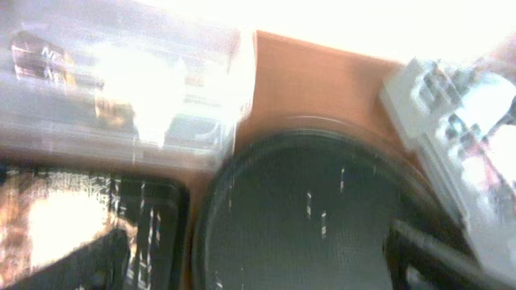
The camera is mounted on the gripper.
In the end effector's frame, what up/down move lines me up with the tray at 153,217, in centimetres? down 11.0 cm
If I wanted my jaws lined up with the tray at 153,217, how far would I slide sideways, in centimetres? left 10.6 cm
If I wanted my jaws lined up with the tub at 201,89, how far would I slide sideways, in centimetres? left 8.2 cm
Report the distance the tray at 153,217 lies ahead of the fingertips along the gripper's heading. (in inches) 5.3 in
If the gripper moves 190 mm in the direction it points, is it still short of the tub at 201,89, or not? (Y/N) Y
